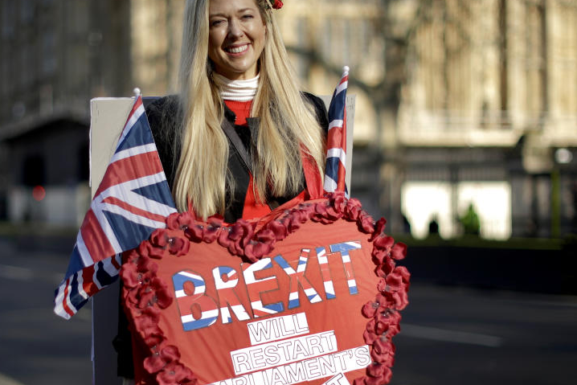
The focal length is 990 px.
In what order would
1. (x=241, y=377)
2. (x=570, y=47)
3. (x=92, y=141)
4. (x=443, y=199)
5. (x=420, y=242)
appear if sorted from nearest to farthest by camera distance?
(x=241, y=377), (x=92, y=141), (x=420, y=242), (x=443, y=199), (x=570, y=47)

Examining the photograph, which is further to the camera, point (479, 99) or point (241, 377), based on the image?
point (479, 99)

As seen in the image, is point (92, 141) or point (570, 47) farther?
point (570, 47)

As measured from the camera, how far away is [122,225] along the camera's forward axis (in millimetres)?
2565

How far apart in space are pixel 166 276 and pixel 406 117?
1661 inches

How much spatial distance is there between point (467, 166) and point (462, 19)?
12.9ft

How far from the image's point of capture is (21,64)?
2510 inches

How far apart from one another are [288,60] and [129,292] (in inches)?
32.8

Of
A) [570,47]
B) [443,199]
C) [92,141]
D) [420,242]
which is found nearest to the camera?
[92,141]

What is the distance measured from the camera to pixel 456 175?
999 inches

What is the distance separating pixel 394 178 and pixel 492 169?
3.14 m

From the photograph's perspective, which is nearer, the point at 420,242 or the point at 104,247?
the point at 104,247

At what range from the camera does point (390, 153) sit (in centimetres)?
2500

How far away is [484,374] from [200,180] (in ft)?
21.6

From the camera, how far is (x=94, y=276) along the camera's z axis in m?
2.62

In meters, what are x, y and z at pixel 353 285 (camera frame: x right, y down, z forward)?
(0.17, 0.25, 2.63)

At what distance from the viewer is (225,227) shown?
2.54 metres

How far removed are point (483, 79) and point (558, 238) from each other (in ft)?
30.4

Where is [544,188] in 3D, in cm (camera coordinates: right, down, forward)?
(599, -9, 2332)

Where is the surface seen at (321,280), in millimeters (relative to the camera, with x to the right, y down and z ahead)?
(88, 233, 2598)

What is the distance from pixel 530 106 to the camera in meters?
47.8

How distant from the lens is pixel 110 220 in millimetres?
2570

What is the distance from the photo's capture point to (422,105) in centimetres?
4835
